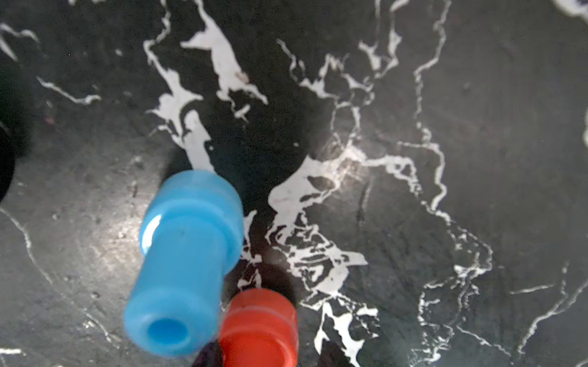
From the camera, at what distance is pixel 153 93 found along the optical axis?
0.236ft

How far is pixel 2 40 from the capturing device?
63mm

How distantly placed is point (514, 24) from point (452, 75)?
1.6 centimetres

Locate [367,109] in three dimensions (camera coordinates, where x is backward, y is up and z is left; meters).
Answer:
(-0.080, 0.018, -0.019)

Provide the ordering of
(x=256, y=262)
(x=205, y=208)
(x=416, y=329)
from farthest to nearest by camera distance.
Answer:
(x=416, y=329)
(x=256, y=262)
(x=205, y=208)

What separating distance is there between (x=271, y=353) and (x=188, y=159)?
5.4 cm

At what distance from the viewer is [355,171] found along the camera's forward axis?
0.088m

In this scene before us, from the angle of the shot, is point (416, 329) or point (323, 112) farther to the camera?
point (416, 329)

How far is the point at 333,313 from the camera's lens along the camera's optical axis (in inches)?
4.54

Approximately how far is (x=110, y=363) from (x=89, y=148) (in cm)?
8.8

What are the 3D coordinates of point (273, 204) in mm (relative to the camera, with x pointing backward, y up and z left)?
(-90, -6, 7)

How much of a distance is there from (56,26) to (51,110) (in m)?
0.019

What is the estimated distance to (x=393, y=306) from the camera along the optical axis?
11.7 cm

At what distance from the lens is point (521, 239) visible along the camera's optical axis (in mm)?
108

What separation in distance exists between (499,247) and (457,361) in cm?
6.0

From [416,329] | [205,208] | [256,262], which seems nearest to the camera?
[205,208]

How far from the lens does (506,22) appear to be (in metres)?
0.075

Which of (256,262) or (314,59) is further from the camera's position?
(256,262)

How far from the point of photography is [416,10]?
0.233 feet

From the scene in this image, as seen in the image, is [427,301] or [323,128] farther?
[427,301]

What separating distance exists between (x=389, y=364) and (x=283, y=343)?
7.2cm

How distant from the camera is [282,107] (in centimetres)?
7.7

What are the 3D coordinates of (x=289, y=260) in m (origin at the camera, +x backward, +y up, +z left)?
(-0.101, -0.024, 0.002)
